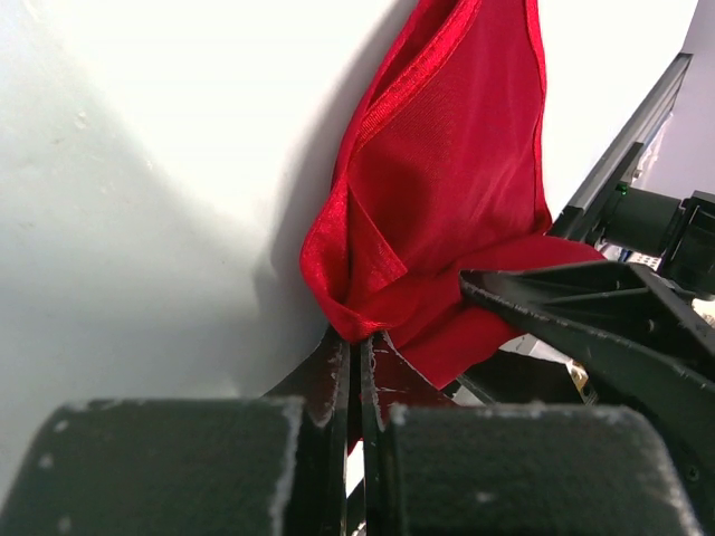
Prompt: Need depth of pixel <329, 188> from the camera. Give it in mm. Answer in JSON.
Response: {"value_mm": 130}

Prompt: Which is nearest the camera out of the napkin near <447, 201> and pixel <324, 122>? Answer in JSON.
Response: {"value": "pixel <324, 122>"}

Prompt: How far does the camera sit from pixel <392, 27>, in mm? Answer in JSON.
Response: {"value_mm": 124}

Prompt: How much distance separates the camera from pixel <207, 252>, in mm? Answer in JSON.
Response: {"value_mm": 105}

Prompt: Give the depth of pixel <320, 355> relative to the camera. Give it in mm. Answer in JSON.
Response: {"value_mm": 104}

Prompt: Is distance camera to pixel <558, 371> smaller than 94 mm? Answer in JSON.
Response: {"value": false}

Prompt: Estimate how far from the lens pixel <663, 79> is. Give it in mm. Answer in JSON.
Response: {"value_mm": 533}

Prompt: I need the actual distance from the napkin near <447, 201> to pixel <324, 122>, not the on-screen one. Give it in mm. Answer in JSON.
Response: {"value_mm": 70}

